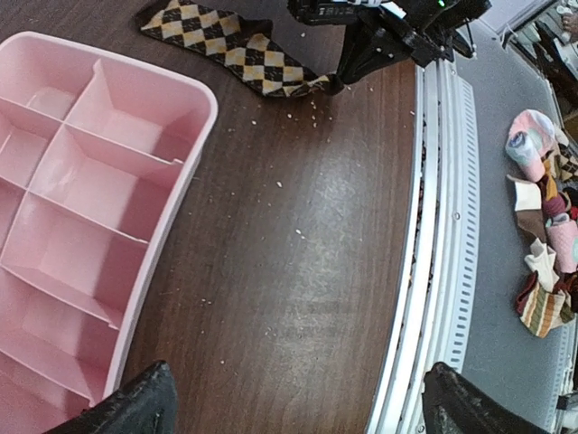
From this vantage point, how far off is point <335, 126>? It's 337 millimetres away.
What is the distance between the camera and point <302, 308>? Estimated at 283 millimetres.
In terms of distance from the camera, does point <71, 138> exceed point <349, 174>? no
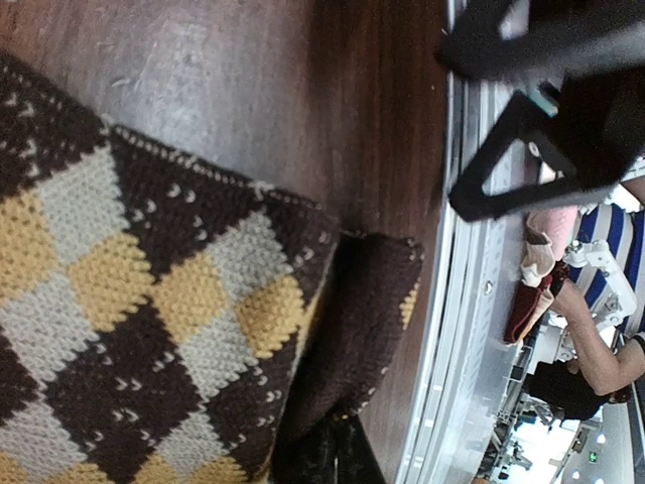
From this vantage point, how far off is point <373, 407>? It's 126 millimetres away.
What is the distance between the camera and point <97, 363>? Estimated at 41 millimetres.
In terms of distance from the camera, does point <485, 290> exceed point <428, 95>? yes
